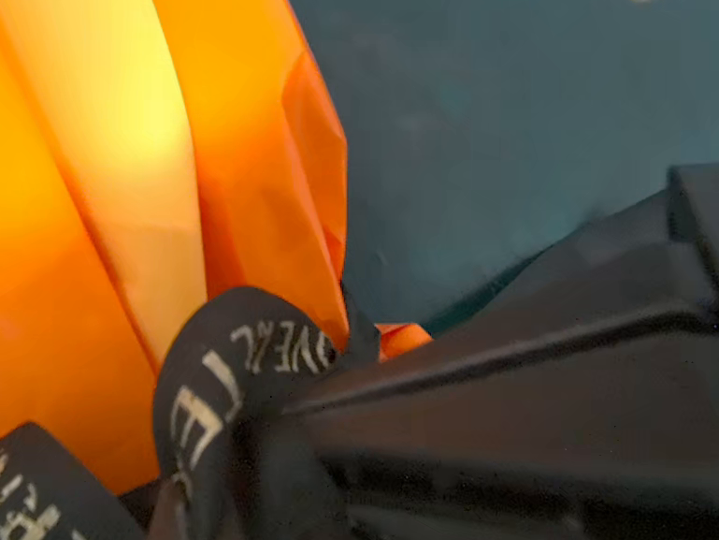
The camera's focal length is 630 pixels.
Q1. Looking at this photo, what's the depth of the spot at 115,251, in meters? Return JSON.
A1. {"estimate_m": 0.131}

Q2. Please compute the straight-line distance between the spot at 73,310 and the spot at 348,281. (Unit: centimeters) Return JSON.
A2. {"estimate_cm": 9.9}

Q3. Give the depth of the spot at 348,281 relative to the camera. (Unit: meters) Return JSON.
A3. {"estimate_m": 0.207}

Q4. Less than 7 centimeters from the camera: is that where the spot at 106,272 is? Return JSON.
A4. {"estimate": false}

